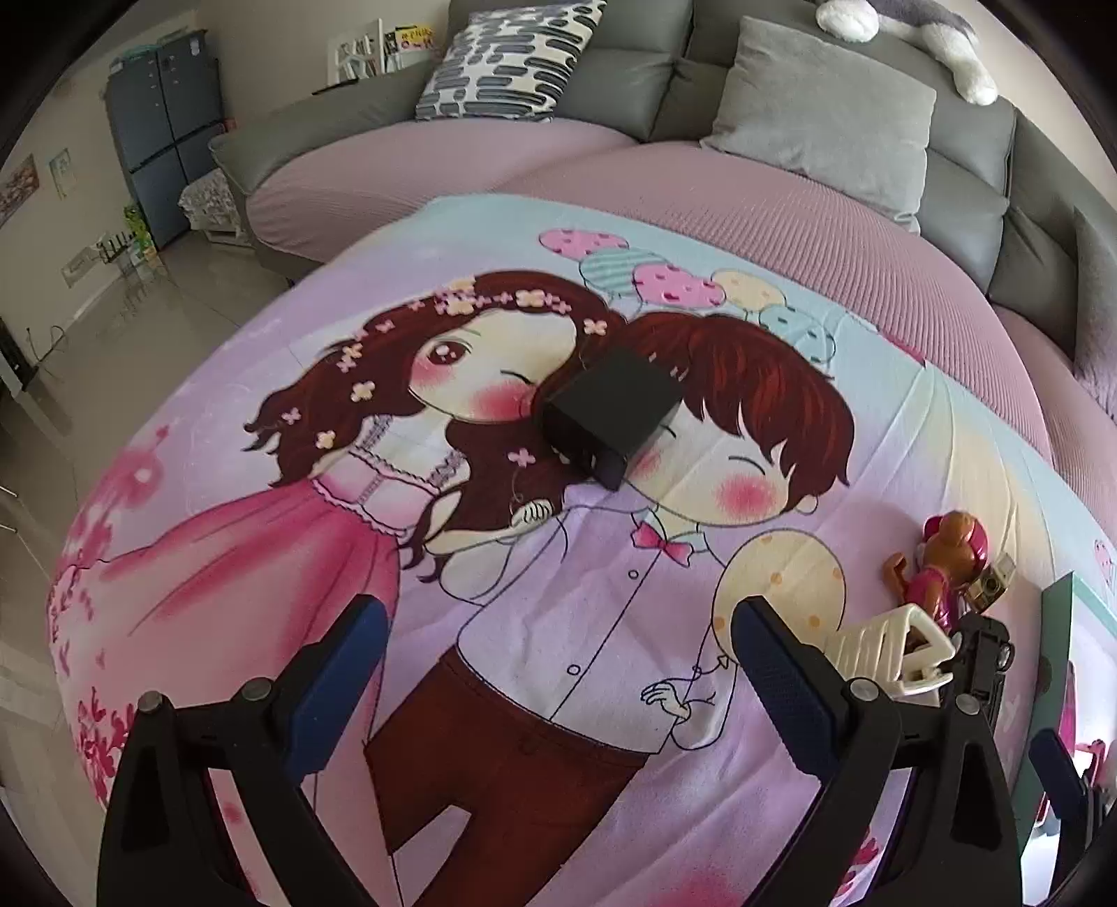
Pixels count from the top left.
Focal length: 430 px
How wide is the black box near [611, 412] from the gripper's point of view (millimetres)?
41 millimetres
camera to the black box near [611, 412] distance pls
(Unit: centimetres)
16.8 centimetres
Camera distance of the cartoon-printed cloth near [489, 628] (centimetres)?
14.7 centimetres
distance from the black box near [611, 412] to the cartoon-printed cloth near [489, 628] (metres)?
0.095 metres
